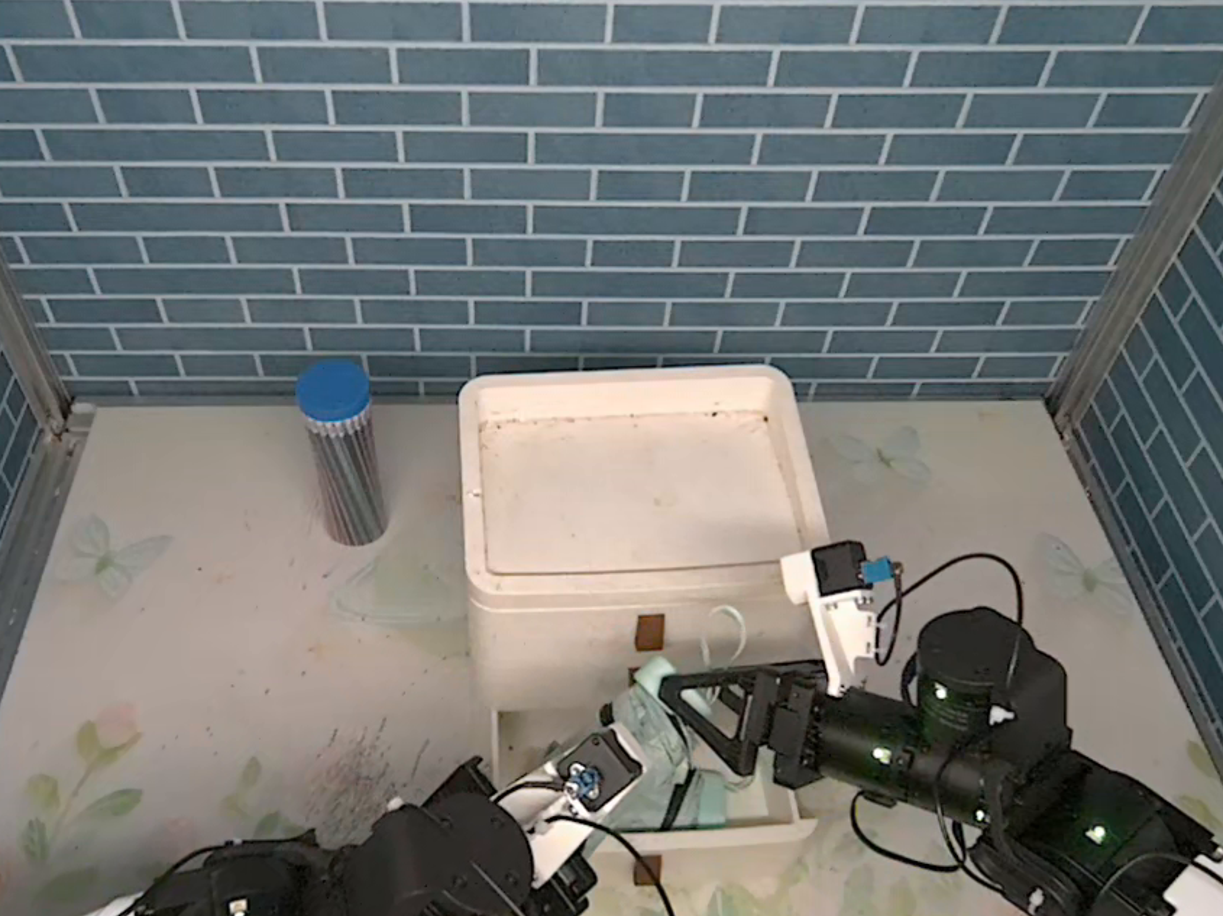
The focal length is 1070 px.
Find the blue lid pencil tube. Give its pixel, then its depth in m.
(333, 397), 0.961 m
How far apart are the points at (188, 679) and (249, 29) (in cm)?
59.1
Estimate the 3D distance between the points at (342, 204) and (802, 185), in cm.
45.7
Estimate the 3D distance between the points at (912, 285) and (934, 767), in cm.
70.1
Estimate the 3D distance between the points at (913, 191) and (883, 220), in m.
0.04
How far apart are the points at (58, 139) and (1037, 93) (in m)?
0.92
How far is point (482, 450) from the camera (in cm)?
86.0
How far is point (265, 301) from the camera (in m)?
1.16
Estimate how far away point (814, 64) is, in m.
0.95
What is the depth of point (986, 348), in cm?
122.5
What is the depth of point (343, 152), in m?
1.02
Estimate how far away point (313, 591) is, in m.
1.07
